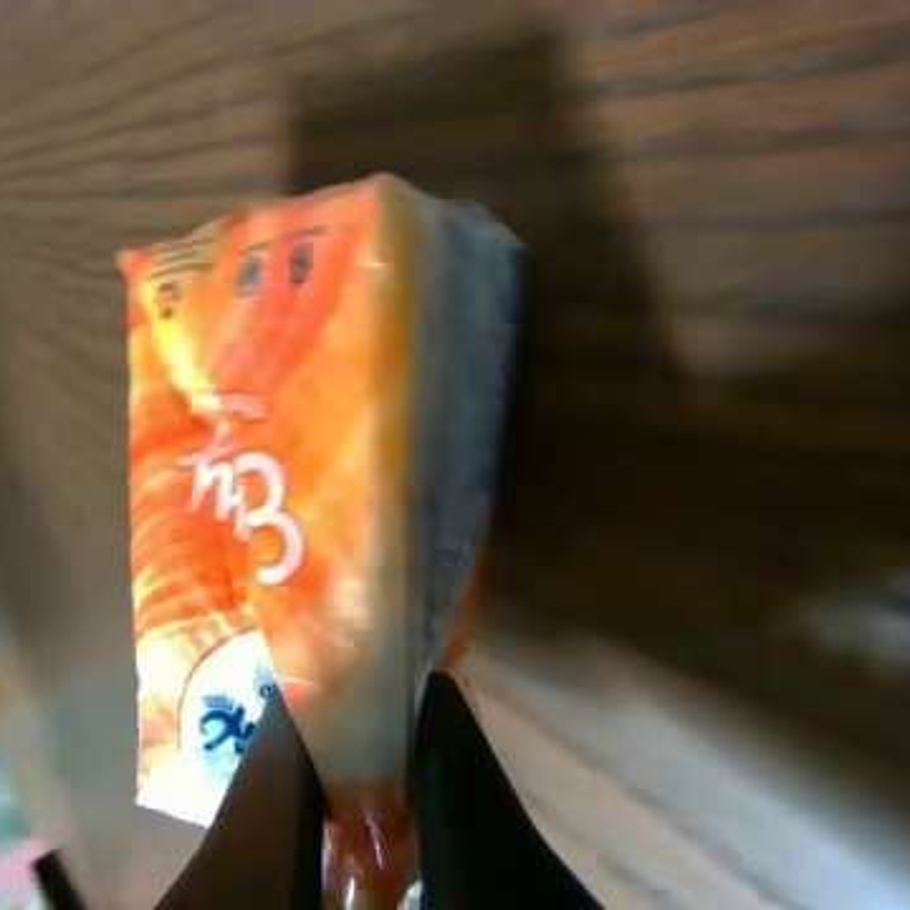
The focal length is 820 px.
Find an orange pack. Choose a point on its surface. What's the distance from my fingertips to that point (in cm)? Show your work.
Where the fingertips would meet: at (344, 752), depth ≈ 9.5 cm
Orange pack: at (322, 312), depth ≈ 7.8 cm
Ahead = object depth − fingertip depth = 7.8 − 9.5 = -1.7 cm
Right of the fingertips ≈ -0.2 cm
Down from the fingertips ≈ -4.8 cm
Straight-line distance = √(ahead² + right² + down²) = √((-1.7)² + (-0.2)² + (-4.8)²) = 5.1 cm
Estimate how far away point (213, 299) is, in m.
0.09
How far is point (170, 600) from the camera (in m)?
0.10
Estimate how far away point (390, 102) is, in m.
0.10
